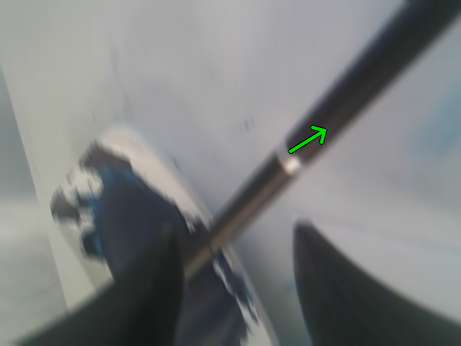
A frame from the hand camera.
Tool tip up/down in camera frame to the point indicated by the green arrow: up
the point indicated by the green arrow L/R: right
